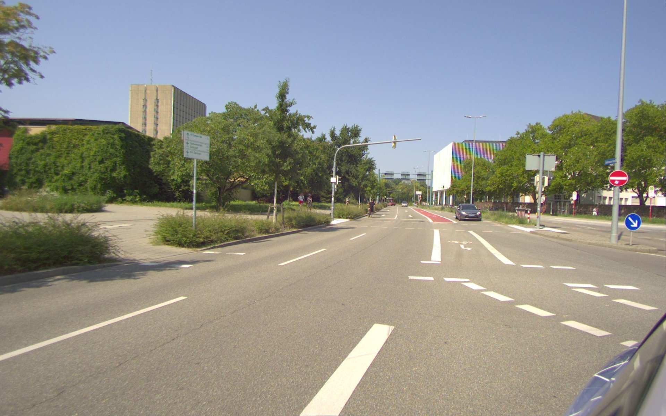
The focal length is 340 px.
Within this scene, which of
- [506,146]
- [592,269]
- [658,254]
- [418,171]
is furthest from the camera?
[506,146]

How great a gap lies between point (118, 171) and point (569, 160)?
64388mm

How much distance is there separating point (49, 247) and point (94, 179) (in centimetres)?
2321

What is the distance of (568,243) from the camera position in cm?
1305

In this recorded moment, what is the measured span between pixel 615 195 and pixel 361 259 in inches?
3574

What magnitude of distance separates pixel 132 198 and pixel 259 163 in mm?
16867

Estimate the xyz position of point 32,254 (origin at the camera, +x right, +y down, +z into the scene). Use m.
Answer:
(-5.42, 0.89, 6.29)

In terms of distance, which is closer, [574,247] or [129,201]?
[574,247]

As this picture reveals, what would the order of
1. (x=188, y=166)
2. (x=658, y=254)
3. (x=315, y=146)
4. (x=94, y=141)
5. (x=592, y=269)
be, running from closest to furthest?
(x=592, y=269) < (x=658, y=254) < (x=188, y=166) < (x=94, y=141) < (x=315, y=146)

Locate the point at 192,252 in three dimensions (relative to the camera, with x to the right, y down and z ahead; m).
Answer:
(-3.72, 1.27, 9.41)

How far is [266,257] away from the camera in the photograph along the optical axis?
8728 mm

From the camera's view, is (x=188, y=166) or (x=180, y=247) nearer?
(x=180, y=247)

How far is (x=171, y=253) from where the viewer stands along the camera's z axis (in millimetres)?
9046

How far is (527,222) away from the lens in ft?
78.9

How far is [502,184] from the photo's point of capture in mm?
74469

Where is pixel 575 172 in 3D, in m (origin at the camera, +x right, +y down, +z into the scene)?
(46.60, -5.73, 64.99)

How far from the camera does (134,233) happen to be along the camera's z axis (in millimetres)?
11708

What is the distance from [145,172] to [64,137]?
20.3 feet

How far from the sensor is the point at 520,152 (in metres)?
71.6

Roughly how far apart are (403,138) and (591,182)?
189 feet

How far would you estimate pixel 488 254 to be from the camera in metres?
10.1

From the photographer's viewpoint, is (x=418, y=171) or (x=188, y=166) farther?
(x=418, y=171)

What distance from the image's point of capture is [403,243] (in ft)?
39.9
